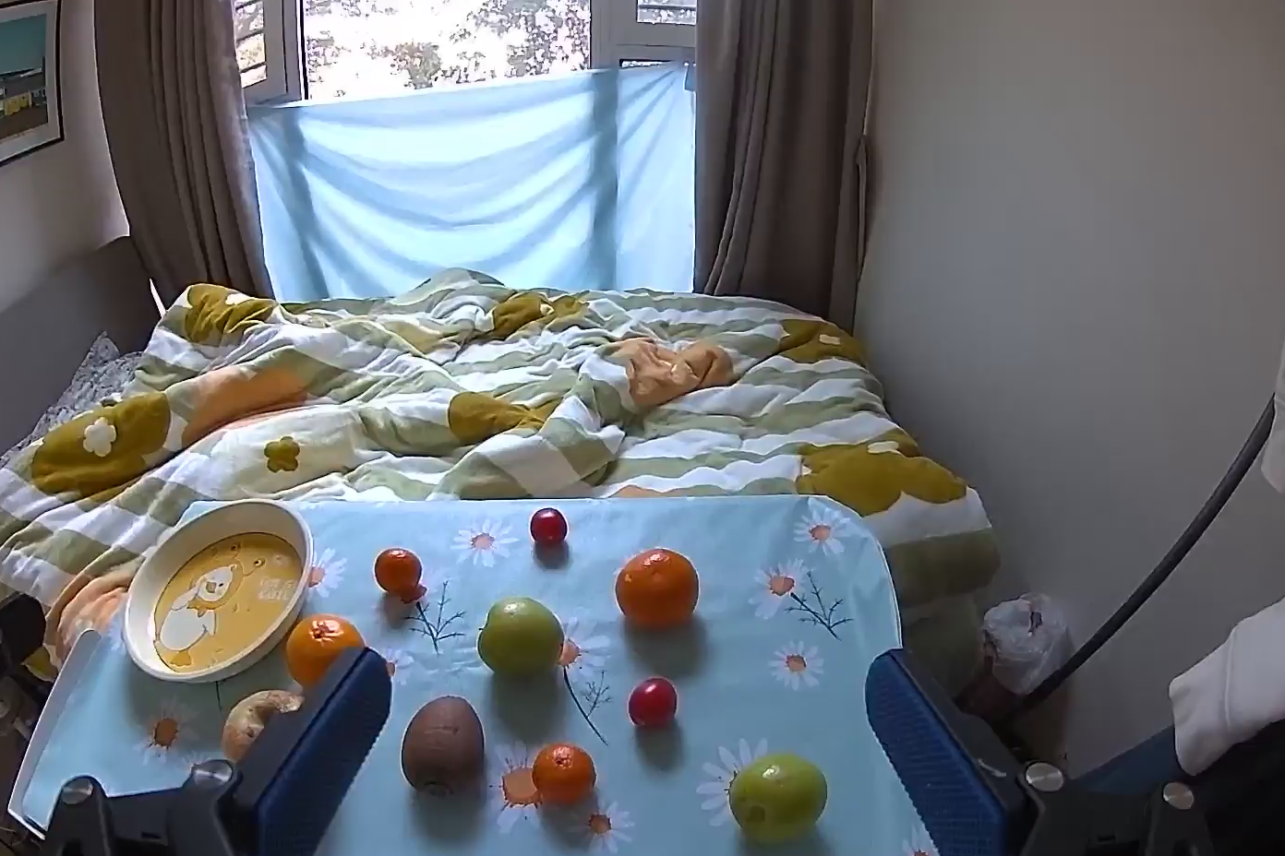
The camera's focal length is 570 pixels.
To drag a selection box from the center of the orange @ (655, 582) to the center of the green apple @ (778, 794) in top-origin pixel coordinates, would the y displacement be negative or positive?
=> Positive.
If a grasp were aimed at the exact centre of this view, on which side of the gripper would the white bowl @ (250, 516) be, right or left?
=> Left.
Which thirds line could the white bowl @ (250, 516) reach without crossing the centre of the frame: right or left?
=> Left.
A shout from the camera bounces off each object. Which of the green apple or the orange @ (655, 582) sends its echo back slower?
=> The orange.
